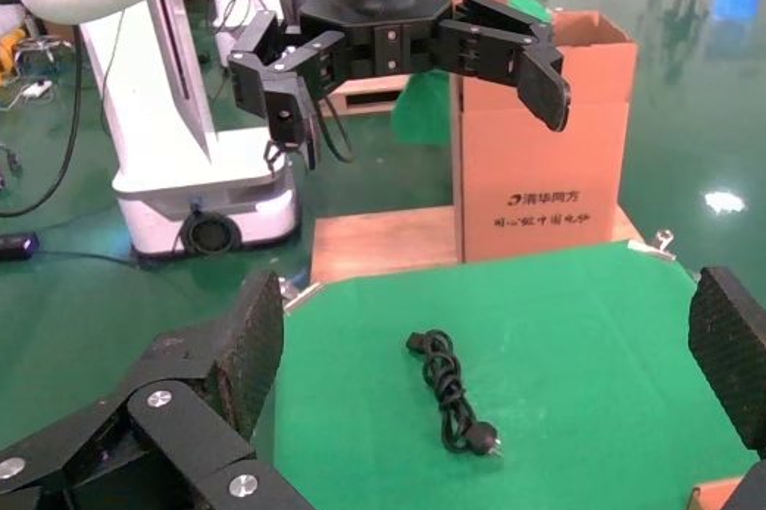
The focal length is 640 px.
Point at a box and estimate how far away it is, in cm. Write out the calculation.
Pixel: (538, 175)
Edge pixels: (453, 139), (625, 132)
Size in pixels = √((625 − 453)² + (139 − 132)²) = 172 px
Real size ≈ 40.0 cm
Distance from the camera = focal length × real size ÷ size in pixels = 640 × 40.0 ÷ 172 = 148.8 cm
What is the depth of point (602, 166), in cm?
154.3
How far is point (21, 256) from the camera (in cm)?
216.5
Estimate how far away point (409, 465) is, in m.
0.659
